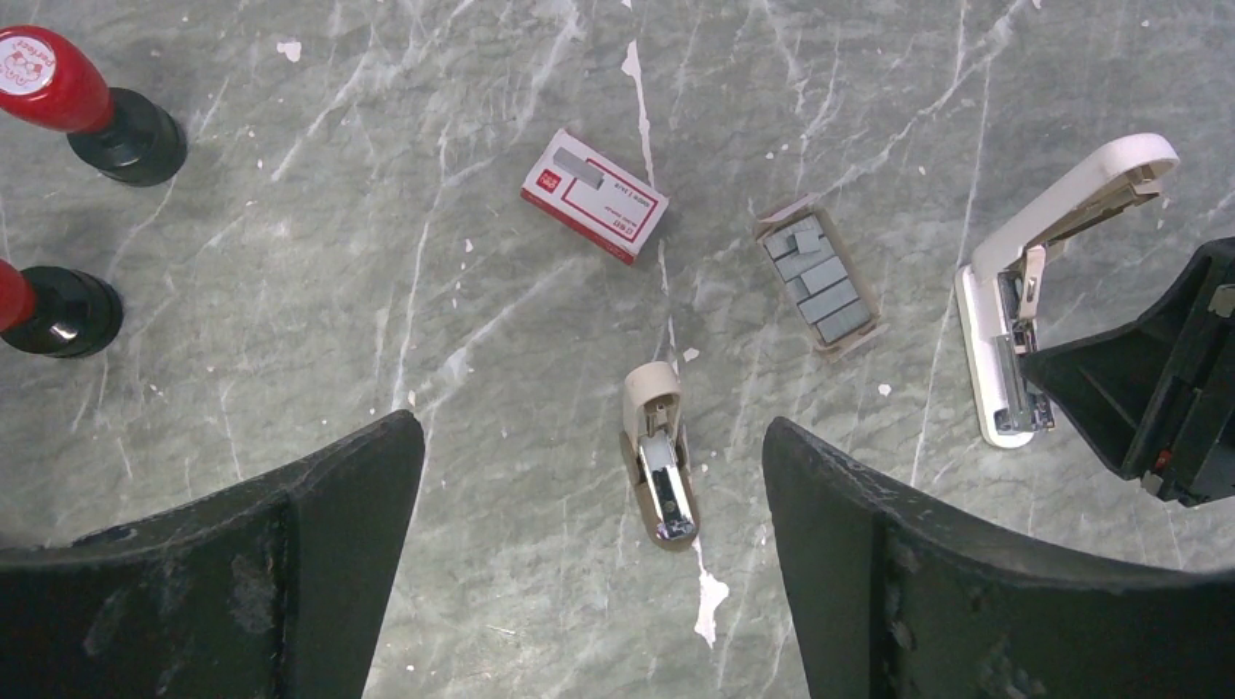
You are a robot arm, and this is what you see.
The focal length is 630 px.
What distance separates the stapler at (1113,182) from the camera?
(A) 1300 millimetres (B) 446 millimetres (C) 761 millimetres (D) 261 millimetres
D
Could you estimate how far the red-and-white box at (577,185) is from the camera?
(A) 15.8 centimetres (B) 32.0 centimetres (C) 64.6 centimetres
B
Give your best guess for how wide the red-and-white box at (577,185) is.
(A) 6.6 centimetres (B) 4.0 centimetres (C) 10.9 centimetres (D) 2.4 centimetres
B
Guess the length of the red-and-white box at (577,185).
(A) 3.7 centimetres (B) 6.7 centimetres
B
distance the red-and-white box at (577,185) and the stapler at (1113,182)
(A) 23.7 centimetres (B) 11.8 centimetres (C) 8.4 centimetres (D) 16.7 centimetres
A
